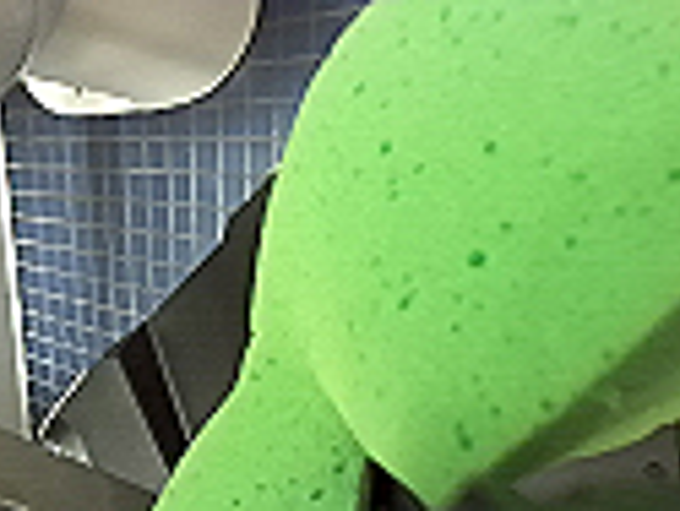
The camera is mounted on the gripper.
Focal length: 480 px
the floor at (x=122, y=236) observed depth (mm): 837
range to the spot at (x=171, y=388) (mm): 494
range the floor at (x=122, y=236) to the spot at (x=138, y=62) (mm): 350
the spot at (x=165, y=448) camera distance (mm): 463
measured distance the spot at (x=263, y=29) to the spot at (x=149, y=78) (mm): 167
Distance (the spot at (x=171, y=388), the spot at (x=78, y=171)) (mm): 564
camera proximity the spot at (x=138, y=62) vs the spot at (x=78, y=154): spot at (x=138, y=62)
